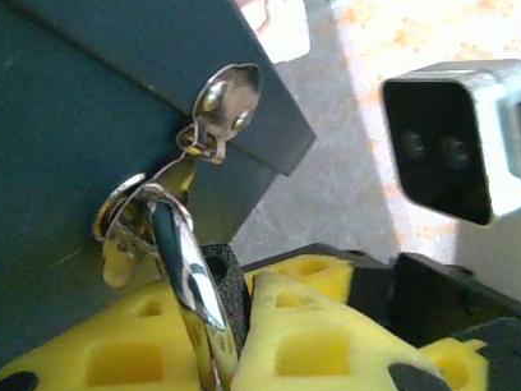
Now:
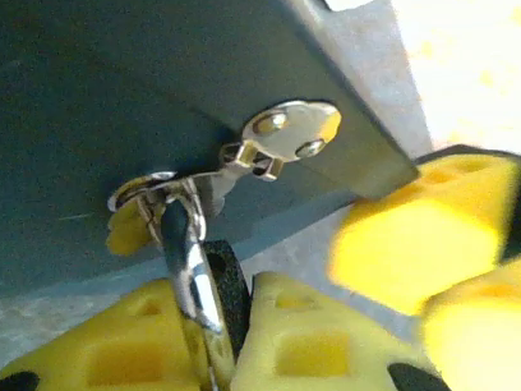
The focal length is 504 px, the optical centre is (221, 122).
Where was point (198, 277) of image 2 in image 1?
moved
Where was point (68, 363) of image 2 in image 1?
on the gripper
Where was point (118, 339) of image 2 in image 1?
on the gripper
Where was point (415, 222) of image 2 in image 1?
hidden
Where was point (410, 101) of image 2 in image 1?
[357, 147]
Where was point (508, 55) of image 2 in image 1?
hidden
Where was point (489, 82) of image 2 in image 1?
hidden
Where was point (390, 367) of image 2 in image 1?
on the gripper
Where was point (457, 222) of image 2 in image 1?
hidden
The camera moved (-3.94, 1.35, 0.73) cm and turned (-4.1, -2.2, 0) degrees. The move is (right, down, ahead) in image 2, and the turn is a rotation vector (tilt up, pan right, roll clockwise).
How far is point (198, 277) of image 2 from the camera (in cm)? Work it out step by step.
Same point in image 1: it moved, so can't triangulate
Depth by eye ≈ 6.8 cm
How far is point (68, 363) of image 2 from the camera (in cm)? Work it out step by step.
Same point in image 1: it moves with the camera, so can't triangulate
Depth by eye ≈ 6.5 cm
